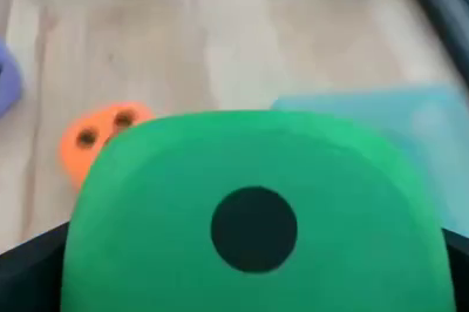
Using the usual image convention with the origin at the top-left corner, which has a smaller row index: the orange die near (89, 133) or the green die near (256, 258)?
A. the orange die
B. the green die

A

If you ran a tape measure from the lens to each object, which of the orange die near (89, 133) or the green die near (256, 258) would give the larger reading?
A. the orange die
B. the green die

A

Which side of the orange die near (89, 133), right or left in the camera view, faces away from the green die near (256, 258)?
A. left
B. right

A

Would the orange die near (89, 133) sit on the right once the photo is rotated through 180 degrees?
A. no
B. yes

B

